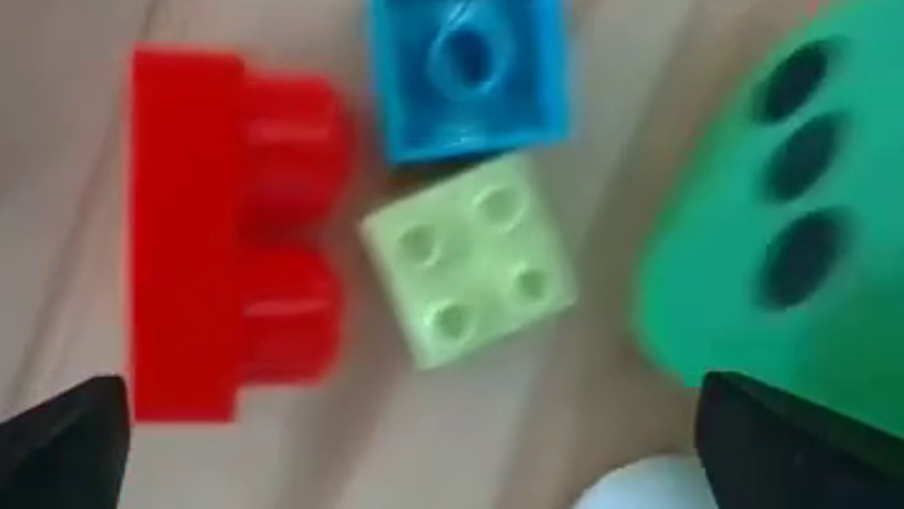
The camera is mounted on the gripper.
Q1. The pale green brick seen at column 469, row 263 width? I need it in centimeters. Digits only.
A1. 3.2

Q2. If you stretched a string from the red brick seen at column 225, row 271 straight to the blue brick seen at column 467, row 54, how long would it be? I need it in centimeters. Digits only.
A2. 5.6

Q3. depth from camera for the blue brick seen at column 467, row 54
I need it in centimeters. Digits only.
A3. 14.3

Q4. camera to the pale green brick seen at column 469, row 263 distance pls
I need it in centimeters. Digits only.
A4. 15.0

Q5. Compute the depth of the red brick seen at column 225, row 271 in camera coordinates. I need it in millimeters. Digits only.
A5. 136

